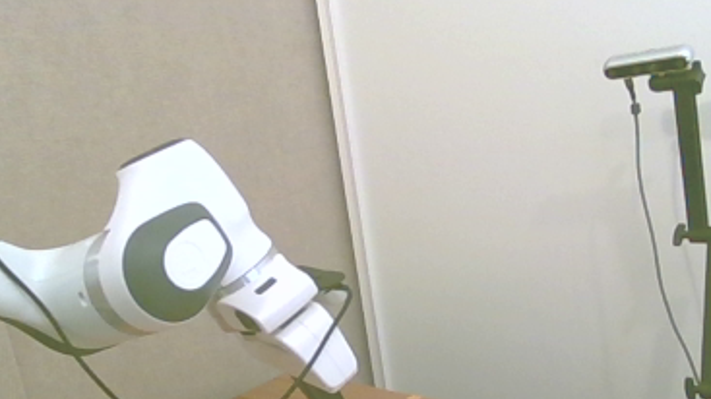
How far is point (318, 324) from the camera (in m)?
0.671
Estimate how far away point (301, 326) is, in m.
0.666
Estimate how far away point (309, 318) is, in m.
0.670
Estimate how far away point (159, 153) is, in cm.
64.0
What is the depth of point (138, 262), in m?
0.581
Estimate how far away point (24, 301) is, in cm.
62.3
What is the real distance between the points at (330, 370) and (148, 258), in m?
0.186
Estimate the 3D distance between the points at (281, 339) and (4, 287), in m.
0.224
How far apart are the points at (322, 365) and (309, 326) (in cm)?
3.6
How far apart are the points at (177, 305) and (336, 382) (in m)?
0.159
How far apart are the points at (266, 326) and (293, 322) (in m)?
0.026
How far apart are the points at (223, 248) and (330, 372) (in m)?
0.143
